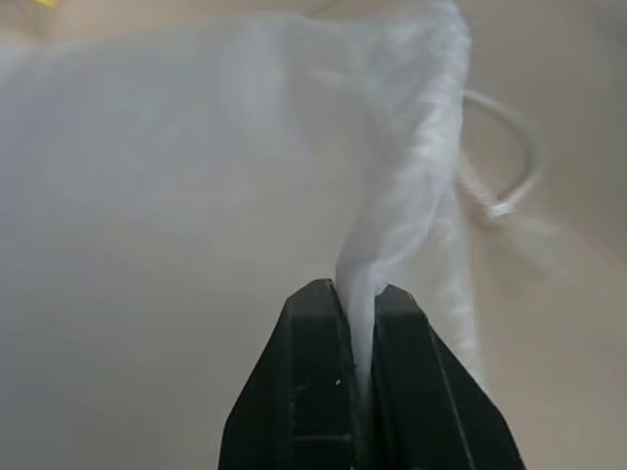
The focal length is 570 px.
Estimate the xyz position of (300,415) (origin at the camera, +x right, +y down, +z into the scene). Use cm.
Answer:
(-0.1, 2.0, 6.0)

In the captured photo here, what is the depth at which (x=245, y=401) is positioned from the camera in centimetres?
6.6

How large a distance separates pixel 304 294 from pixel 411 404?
0.023 meters

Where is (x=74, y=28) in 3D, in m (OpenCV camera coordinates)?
(-0.099, -0.085, 0.234)

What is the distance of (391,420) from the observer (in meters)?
0.061

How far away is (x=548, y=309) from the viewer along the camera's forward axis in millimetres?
172

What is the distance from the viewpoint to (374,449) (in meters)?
0.063

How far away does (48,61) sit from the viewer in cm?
21.9

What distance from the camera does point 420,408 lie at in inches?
2.45

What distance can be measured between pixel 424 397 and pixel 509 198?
0.480 feet

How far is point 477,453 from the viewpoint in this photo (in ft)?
0.196

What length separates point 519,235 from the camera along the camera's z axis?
188mm

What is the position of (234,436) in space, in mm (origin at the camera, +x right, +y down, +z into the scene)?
(-9, 22, 62)

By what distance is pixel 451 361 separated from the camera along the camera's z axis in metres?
0.069
